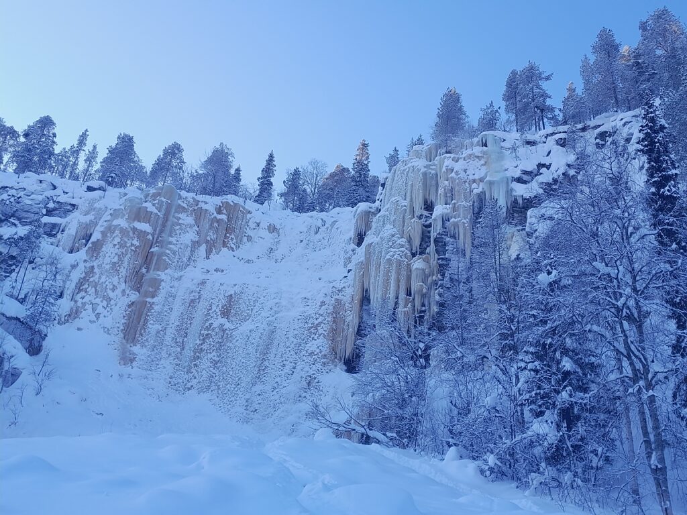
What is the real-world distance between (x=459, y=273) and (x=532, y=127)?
76.8 feet

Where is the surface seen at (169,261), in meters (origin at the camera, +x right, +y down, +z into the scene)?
(-12.95, 0.32, 29.39)

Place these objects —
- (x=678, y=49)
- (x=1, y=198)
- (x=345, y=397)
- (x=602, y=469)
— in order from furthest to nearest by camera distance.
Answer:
1. (x=1, y=198)
2. (x=678, y=49)
3. (x=345, y=397)
4. (x=602, y=469)

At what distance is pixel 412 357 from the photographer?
1761 centimetres

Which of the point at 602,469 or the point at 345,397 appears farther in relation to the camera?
the point at 345,397

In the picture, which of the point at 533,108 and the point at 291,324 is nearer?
the point at 291,324

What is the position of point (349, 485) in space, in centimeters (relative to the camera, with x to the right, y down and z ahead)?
(7, 259, 448)

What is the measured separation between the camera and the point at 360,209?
29766 mm

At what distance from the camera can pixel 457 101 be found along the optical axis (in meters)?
38.0

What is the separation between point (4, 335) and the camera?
814 inches

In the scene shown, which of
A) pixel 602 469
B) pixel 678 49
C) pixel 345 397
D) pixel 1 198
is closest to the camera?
pixel 602 469

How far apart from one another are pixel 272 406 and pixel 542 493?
17284 millimetres

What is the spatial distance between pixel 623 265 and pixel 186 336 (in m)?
25.1

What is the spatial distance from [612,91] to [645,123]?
76.5ft

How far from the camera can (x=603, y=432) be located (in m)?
9.59

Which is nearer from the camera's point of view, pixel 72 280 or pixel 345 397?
pixel 345 397

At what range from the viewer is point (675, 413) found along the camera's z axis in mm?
8984

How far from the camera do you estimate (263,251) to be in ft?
107

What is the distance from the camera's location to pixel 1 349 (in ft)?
64.9

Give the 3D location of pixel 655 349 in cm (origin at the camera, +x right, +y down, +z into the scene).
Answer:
(633, 186, 801)

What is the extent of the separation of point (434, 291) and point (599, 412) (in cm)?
1180

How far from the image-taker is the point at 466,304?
18.8 m

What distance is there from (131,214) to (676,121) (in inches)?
1331
